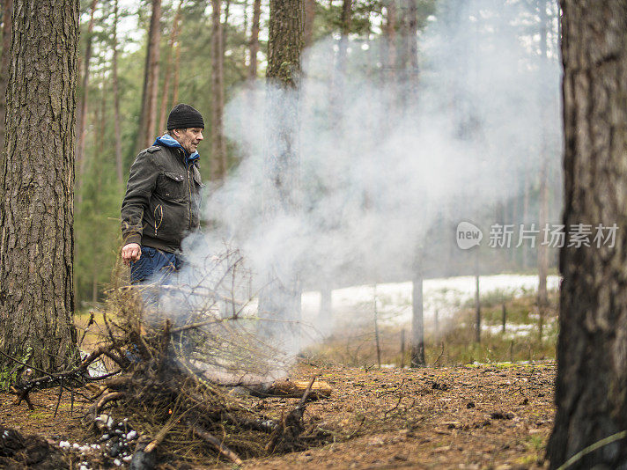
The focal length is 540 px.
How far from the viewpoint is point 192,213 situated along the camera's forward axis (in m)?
4.73

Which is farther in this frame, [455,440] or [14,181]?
[14,181]

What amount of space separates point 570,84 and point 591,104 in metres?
0.14

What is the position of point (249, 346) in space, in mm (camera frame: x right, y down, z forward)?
(-438, 762, 3656)

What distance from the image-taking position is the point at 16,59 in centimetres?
495

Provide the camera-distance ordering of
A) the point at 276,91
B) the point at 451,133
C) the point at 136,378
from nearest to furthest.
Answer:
1. the point at 136,378
2. the point at 276,91
3. the point at 451,133

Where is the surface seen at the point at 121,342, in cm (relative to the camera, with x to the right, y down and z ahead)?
(-129, 72, 355)

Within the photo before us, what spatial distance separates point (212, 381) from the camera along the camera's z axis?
3622 mm

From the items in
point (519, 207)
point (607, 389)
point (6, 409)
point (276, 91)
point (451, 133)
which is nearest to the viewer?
point (607, 389)

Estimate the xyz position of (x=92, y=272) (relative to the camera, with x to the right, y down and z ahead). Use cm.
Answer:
(-785, 133, 1885)

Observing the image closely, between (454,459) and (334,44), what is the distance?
53.0ft

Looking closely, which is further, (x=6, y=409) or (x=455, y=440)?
(x=6, y=409)

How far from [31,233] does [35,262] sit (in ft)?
0.87

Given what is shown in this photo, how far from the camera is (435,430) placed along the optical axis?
11.0 feet

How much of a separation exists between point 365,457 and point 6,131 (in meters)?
4.36

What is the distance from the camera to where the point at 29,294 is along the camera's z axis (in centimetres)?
473

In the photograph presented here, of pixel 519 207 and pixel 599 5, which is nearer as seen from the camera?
pixel 599 5

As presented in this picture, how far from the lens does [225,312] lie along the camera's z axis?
3611mm

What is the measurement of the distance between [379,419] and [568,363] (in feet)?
5.40

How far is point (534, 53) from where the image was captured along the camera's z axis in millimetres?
13953

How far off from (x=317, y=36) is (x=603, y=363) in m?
19.8

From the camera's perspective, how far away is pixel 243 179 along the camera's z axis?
930 cm

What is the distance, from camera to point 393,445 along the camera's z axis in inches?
122
